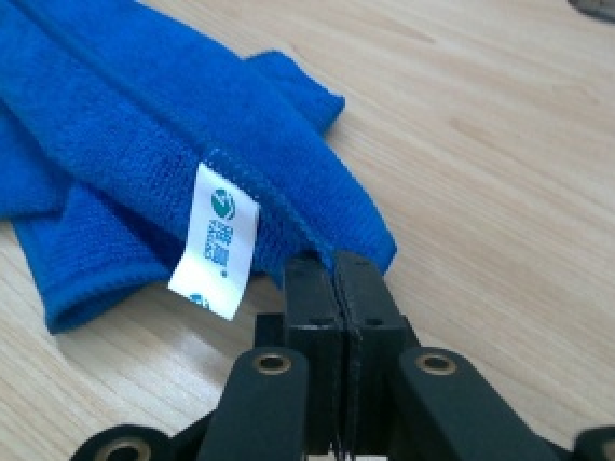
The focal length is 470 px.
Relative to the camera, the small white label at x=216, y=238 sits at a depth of 0.111 m.
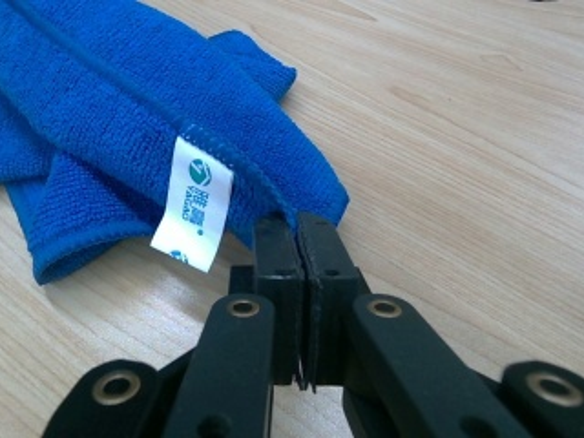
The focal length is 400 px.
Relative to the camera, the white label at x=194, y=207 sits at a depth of 0.111 m.
